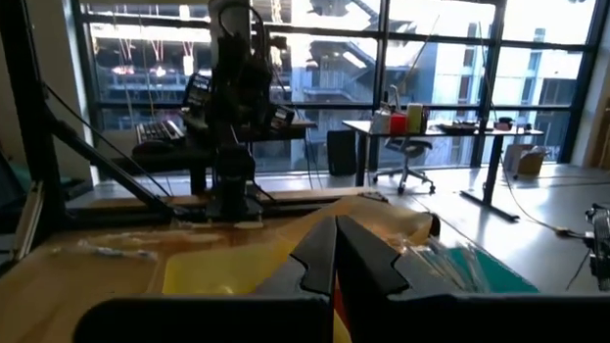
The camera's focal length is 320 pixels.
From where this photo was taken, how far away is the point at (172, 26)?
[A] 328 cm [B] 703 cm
A
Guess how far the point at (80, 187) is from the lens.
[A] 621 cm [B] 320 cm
B
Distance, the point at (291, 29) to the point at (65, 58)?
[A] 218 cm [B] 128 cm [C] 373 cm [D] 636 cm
A
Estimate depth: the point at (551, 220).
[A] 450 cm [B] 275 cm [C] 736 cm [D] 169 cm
B
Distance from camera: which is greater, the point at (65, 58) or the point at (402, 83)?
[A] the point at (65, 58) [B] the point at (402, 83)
B
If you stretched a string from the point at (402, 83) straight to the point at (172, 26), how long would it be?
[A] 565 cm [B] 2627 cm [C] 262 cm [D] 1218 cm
C
